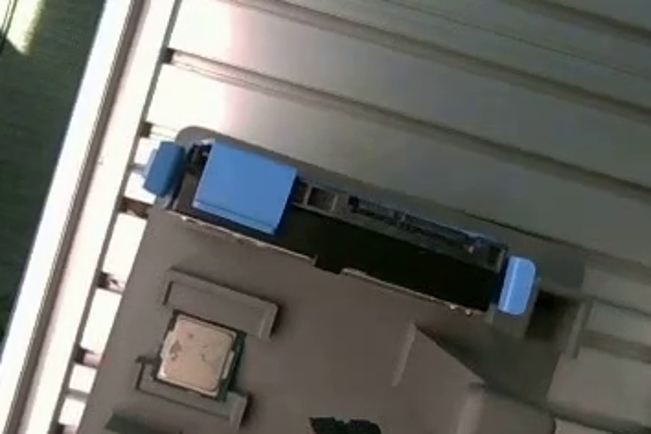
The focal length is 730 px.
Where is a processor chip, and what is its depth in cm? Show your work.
Position in the image: (197, 357)
Edge pixels: (162, 345), (231, 366)
Size in pixels = sqrt((231 - 162)^2 + (366 - 345)^2) = 72 px
Physical size ≈ 3.5 cm
Distance = focal length * physical size / size in pixels = 730 * 3.5 / 72 = 35.5 cm
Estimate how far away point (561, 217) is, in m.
0.376
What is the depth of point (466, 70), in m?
0.379
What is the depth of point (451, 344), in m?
0.367
